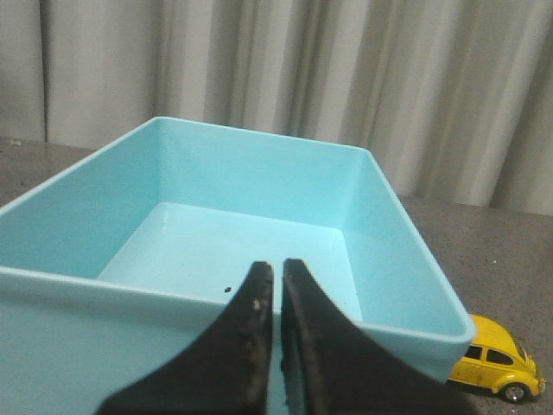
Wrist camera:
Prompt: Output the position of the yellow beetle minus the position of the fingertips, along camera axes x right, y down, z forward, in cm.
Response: (15.3, 8.8, 18.4)

